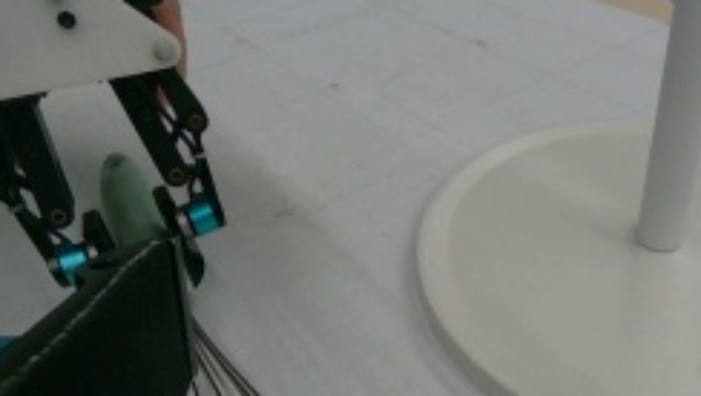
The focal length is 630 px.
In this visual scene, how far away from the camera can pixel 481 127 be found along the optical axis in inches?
14.51

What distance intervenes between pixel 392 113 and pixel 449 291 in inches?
7.01

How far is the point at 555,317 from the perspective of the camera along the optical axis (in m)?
0.227

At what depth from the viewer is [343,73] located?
0.456 metres

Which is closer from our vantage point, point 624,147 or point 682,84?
point 682,84

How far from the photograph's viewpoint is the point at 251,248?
306mm

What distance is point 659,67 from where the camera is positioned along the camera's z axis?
40.3 centimetres

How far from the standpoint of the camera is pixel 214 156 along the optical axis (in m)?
0.383

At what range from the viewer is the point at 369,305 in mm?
262

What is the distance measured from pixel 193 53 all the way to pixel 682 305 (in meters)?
0.422

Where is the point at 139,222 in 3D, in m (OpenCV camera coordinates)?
(-0.087, 0.011, 0.272)

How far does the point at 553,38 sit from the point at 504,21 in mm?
53

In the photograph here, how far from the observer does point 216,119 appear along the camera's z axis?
16.61 inches

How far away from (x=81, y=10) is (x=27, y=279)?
0.184 m

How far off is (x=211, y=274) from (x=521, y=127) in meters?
0.193

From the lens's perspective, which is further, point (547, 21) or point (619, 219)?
point (547, 21)

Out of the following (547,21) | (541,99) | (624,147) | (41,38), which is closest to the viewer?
(41,38)

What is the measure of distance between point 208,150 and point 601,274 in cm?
24.5

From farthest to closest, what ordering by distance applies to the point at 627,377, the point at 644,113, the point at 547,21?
the point at 547,21 → the point at 644,113 → the point at 627,377

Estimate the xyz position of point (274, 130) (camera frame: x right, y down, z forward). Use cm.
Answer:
(-4.6, -4.2, 40.0)

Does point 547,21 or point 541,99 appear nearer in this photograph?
point 541,99

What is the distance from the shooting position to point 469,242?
0.269 meters

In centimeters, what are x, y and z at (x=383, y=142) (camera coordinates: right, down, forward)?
(2.0, -3.3, 36.9)
